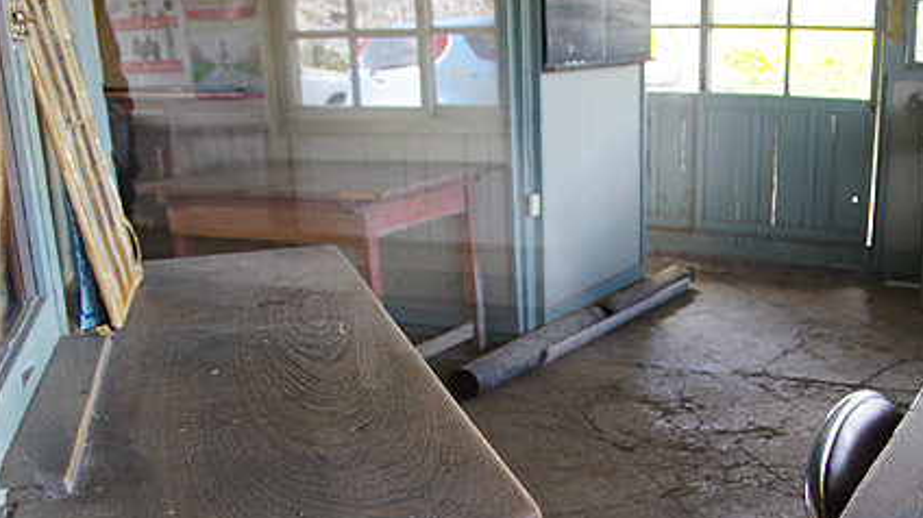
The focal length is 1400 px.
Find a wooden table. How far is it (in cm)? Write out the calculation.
Location: (331, 214)
Edge pixels: (140, 188), (475, 231)
Apparent size = √((475 − 140)² + (231 − 188)²) = 338 px
True size ≈ 90.8 cm
Depth = focal length × true size ÷ apparent size = 1400 × 90.8 ÷ 338 = 376.1 cm
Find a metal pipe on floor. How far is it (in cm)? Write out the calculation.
Location: (569, 331)
Edge pixels: (449, 390), (693, 273)
Apparent size = √((693 − 449)² + (390 − 273)²) = 271 px
True size ≈ 83.3 cm
Depth = focal length × true size ÷ apparent size = 1400 × 83.3 ÷ 271 = 430.3 cm
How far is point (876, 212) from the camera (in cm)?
534.1
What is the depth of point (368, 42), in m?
4.33
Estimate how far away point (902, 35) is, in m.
5.12
